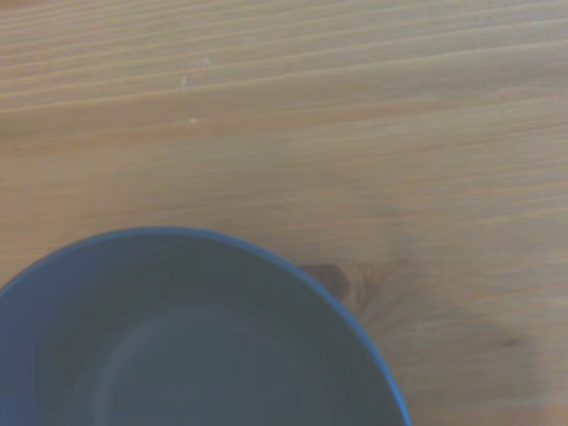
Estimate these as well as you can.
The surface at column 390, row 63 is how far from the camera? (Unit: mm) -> 183 millimeters.
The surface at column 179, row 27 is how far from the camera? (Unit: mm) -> 197 millimeters.
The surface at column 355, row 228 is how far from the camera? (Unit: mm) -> 180 millimeters.
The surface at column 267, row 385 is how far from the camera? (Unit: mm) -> 181 millimeters.
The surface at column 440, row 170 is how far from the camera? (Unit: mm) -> 177 millimeters.
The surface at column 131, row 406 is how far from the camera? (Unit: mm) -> 180 millimeters.
